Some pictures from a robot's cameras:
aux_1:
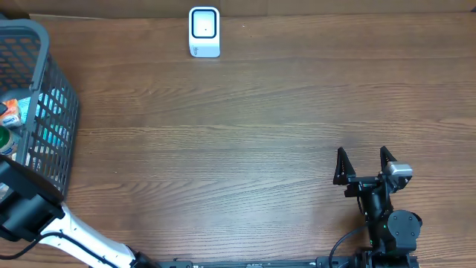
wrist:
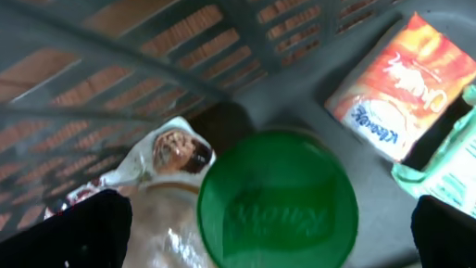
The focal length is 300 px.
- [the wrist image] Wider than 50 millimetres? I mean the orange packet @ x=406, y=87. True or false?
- True.
